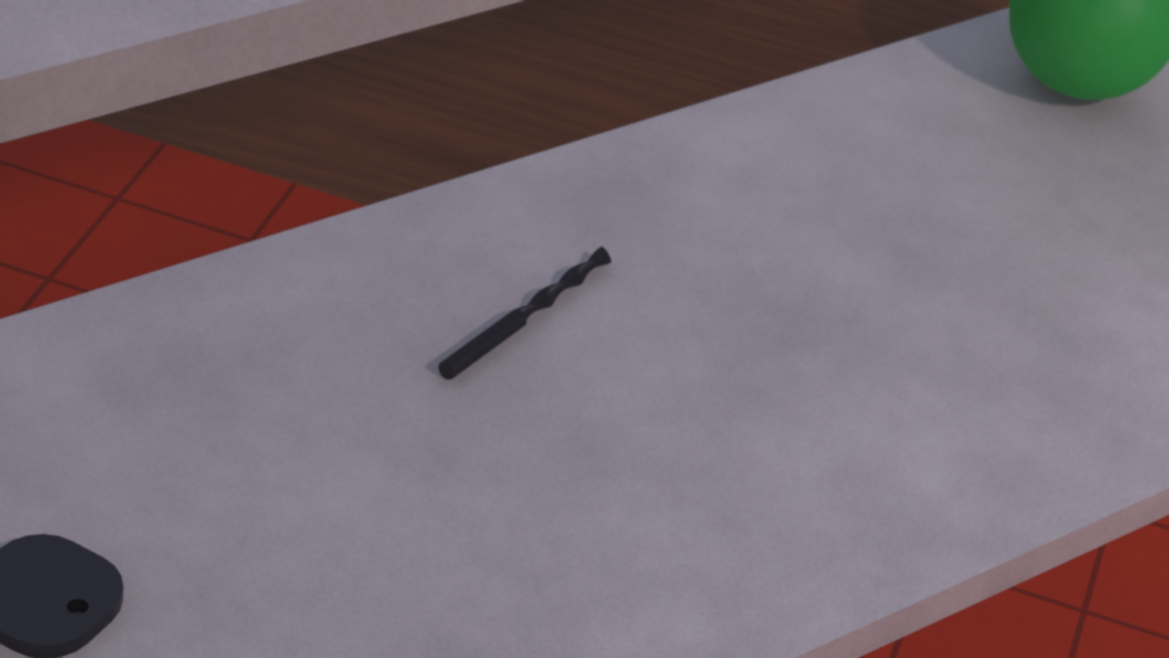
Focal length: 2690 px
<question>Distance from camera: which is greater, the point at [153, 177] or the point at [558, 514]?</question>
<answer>the point at [153, 177]</answer>
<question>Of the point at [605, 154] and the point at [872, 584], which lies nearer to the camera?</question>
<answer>The point at [872, 584] is closest.</answer>
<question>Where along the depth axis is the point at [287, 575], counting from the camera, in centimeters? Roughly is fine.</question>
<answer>Close to 51 cm.</answer>
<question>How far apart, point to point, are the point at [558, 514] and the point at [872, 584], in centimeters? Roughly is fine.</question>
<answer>About 6 cm apart.</answer>
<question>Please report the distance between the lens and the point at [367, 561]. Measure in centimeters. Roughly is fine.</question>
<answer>I'd estimate 52 cm.</answer>
